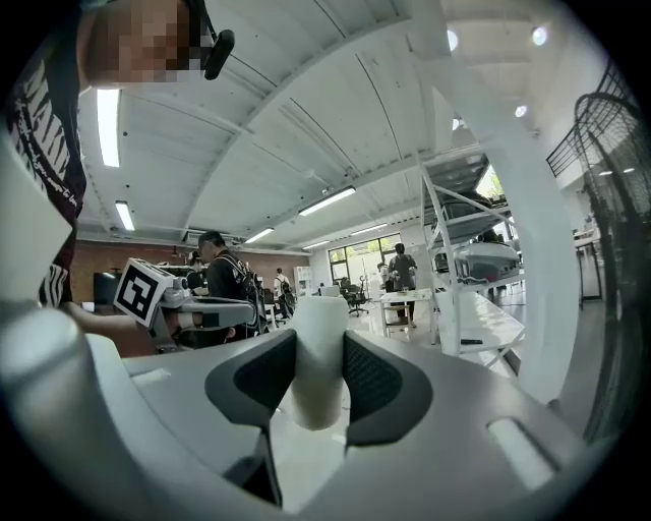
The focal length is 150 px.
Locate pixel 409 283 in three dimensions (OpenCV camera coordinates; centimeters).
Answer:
(161.7, 51.5, 267.9)

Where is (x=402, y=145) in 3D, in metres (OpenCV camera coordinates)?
(1.125, -1.607, 1.790)

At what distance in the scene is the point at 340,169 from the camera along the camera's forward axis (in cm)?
227.5

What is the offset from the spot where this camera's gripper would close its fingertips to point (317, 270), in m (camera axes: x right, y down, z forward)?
(-0.218, 0.432, 5.247)

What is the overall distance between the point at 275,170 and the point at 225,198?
1.201 metres

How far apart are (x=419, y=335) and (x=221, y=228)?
16.665ft

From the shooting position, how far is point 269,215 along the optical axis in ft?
11.519

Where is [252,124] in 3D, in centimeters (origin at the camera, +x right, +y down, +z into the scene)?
(-67.5, -124.4, 110.7)

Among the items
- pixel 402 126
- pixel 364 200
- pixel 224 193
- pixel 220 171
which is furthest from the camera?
pixel 364 200

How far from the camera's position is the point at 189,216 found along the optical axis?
2.378 metres

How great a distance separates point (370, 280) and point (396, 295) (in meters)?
2.623

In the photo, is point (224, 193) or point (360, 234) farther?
point (360, 234)

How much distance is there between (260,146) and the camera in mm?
1590

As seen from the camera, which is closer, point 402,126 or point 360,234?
point 402,126

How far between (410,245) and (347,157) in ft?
13.097

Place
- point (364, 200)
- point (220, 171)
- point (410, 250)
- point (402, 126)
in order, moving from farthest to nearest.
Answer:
point (410, 250)
point (364, 200)
point (220, 171)
point (402, 126)

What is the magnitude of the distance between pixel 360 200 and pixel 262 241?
130.48 inches

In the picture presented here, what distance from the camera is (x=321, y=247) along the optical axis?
5.288 meters

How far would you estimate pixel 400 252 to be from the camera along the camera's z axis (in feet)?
9.289

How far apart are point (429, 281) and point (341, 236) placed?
131.24 inches

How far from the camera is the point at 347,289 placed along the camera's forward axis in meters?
4.855

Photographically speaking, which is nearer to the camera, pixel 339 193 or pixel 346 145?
pixel 346 145

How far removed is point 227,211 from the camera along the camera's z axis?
2915 mm

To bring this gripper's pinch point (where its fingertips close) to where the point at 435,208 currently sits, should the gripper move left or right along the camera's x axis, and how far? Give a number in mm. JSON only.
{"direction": "right", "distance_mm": 698}

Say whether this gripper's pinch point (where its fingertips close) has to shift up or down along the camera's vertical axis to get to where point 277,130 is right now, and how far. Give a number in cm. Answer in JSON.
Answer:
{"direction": "up", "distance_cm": 147.7}

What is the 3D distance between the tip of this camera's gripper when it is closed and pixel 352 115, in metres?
2.038

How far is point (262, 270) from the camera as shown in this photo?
4.954 metres
